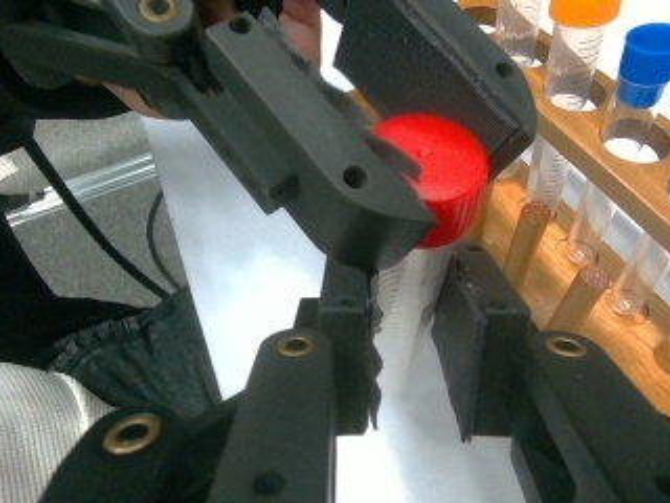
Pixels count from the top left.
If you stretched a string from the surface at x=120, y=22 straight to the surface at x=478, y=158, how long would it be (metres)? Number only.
0.056
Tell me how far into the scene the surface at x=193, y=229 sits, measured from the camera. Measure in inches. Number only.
10.4
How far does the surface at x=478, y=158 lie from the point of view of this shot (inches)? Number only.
2.7
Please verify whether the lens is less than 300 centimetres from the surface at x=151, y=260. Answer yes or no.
yes
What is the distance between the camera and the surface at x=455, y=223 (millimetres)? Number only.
70
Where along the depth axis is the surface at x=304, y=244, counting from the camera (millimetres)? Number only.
249
